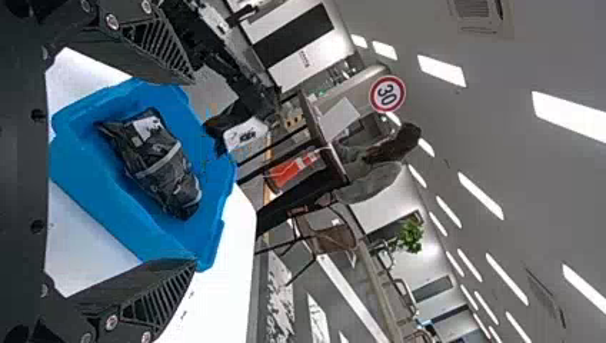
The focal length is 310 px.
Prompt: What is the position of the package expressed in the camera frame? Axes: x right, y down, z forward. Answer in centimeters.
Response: (-22.3, -3.1, 43.2)

